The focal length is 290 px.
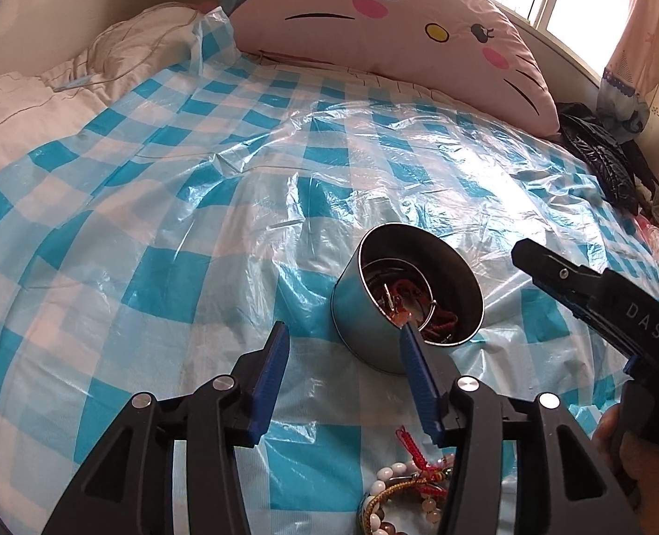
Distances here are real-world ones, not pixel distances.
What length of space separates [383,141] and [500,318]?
0.323 m

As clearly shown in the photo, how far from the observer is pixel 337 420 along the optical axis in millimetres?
148

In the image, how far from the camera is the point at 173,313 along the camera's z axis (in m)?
0.167

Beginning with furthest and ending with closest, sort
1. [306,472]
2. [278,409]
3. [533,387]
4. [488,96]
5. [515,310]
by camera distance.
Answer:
[488,96] → [515,310] → [533,387] → [278,409] → [306,472]

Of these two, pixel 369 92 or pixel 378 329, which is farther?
pixel 369 92

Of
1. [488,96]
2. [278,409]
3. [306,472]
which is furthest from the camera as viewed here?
[488,96]

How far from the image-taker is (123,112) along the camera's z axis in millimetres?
269

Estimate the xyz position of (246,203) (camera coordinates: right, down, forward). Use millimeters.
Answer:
(-73, -55, 237)

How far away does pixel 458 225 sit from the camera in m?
0.290

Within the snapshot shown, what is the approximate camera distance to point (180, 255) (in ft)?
0.641

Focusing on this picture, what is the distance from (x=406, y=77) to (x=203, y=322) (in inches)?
31.33

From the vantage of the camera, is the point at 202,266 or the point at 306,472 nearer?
the point at 306,472

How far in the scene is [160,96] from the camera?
1.060 ft

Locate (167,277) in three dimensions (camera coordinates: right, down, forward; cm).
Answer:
(-11.5, 0.8, 18.1)

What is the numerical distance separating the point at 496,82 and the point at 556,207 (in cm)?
45.8

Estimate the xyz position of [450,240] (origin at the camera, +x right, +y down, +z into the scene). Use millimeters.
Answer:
(122, -27, 273)

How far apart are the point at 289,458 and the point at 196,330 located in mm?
95

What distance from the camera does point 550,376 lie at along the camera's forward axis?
0.185m

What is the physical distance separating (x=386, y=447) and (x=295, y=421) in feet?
0.181

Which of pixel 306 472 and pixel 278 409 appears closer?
pixel 306 472

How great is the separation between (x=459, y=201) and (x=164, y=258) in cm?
32.7

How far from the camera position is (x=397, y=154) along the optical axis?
0.391 metres

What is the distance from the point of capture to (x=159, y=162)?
0.814ft
